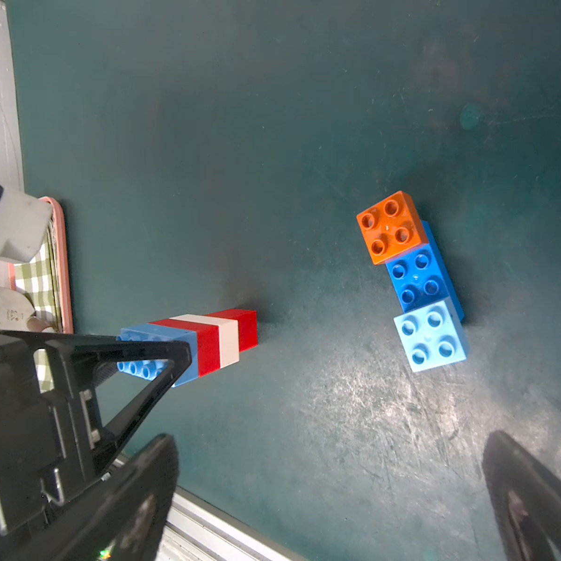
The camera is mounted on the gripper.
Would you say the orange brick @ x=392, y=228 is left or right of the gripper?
right

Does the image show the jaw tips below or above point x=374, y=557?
above

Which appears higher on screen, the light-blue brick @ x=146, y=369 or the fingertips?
the light-blue brick @ x=146, y=369

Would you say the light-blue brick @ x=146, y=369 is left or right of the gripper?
left

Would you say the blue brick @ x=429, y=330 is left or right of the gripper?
right

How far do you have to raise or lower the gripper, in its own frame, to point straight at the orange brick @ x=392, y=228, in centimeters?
2.8 up

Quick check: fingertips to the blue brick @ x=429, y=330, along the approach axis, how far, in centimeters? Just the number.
8.6

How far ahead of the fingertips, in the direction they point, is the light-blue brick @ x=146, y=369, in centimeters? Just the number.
9.6

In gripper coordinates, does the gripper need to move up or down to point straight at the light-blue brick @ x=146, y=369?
down

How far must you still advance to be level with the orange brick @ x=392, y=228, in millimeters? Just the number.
118

